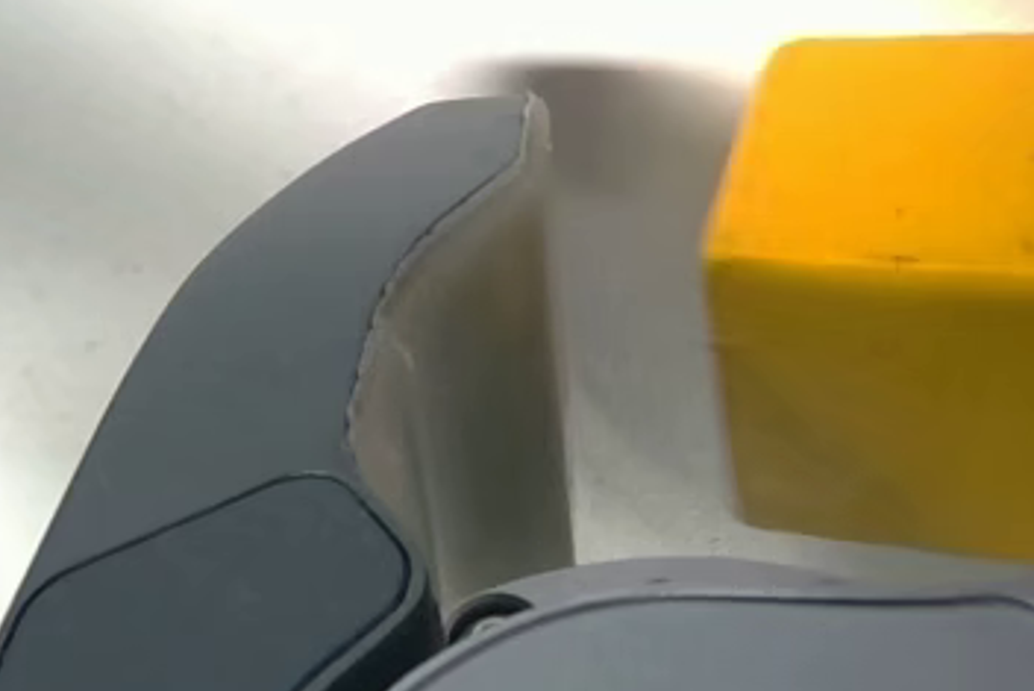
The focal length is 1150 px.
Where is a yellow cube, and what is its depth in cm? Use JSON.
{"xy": [944, 277], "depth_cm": 9.5}
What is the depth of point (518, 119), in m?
0.116
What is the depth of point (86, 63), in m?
0.174
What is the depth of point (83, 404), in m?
0.236
